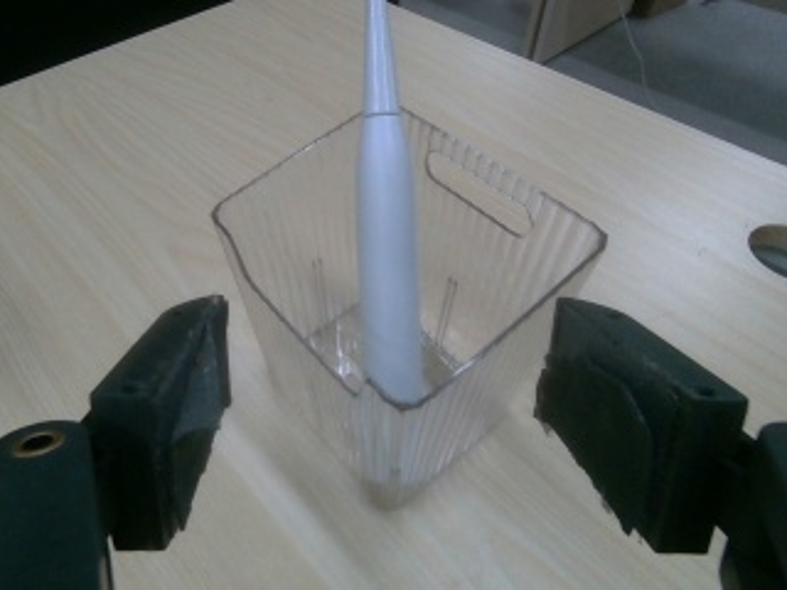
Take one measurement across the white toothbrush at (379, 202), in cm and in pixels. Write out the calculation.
Real size ≈ 2.2 cm
Endpoints: (357, 204), (413, 201)
Apparent size = √((413 − 357)² + (204 − 201)²) = 56 px
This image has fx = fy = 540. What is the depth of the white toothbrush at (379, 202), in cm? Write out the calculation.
Depth = focal length × real size ÷ apparent size = 540 × 2.2 ÷ 56 = 21.2 cm
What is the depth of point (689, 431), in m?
0.065
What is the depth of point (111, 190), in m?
0.376
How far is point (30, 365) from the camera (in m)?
0.286
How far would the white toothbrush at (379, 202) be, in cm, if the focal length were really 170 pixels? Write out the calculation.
Depth = focal length × real size ÷ apparent size = 170 × 2.2 ÷ 56 = 6.7 cm
